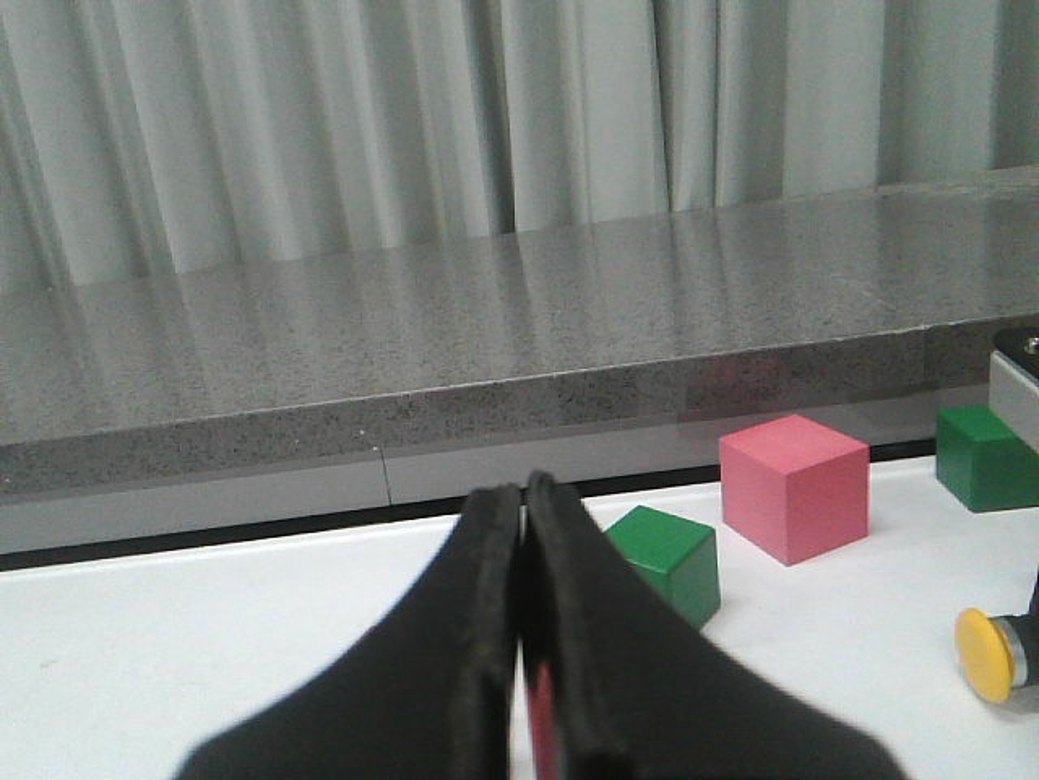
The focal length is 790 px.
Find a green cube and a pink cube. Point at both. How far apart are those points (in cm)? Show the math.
Green cube: at (669, 548), depth ≈ 40.7 cm
Pink cube: at (796, 475), depth ≈ 44.7 cm
Gap across the image ≈ 8.4 cm
Depth gap = 44.7 − 40.7 = 4.0 cm
Straight-line distance = √(gap across the image² + depth gap²) = √(8.4² + 4.0²) = 9.3 cm
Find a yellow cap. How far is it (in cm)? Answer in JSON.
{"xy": [986, 658], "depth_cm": 34.3}
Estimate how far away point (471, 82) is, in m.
1.087
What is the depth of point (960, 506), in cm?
50.1
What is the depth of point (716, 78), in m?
1.104
